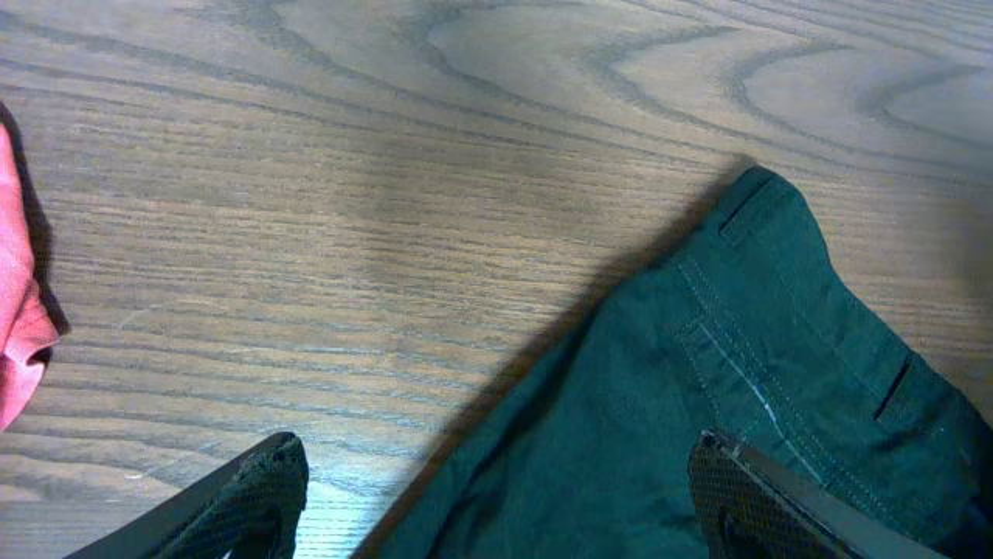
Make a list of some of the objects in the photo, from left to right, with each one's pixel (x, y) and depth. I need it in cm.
1. pink cloth: [25, 326]; 22.1 cm
2. dark green cloth garment: [748, 329]; 28.9 cm

